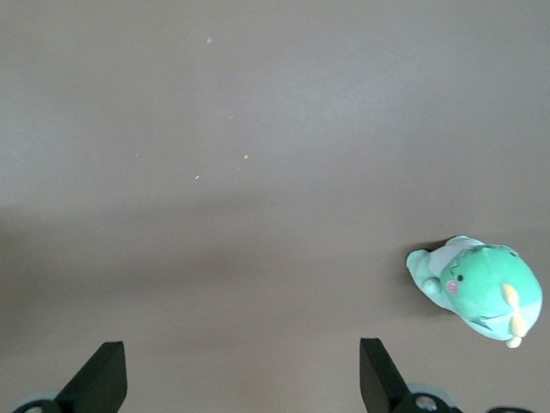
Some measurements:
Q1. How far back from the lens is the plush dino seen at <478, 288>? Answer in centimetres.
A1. About 46.0 cm

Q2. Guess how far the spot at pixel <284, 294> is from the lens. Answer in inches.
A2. About 25.1 in

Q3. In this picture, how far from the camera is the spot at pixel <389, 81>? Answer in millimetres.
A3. About 587 mm

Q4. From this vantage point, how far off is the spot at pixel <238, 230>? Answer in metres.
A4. About 0.622 m

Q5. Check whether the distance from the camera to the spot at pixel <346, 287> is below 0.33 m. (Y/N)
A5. N

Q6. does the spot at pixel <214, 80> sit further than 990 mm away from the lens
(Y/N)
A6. N

